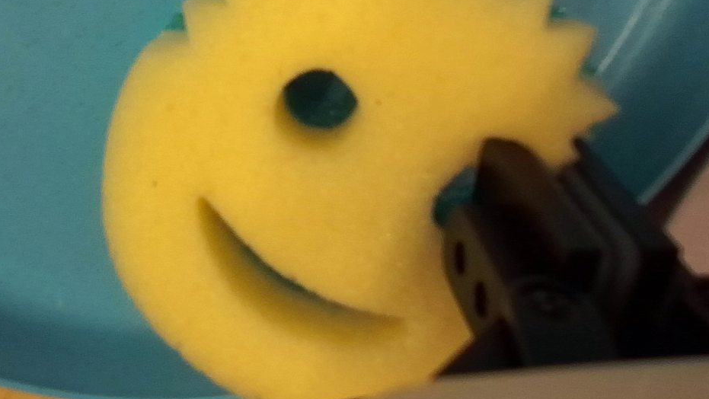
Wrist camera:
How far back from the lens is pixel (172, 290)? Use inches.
6.4in.
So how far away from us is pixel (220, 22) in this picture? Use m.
0.149m.
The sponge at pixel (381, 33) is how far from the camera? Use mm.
150mm.
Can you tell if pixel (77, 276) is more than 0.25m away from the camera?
No.
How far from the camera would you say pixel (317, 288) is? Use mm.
164mm.
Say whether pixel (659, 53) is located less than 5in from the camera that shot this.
No.
